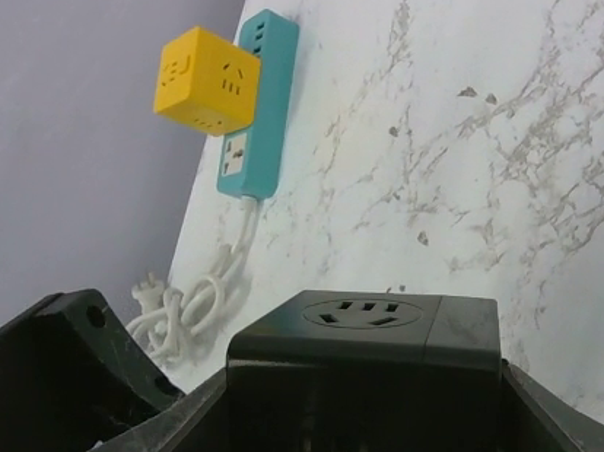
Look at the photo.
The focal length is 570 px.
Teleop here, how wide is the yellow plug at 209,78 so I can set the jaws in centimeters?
7.7 centimeters
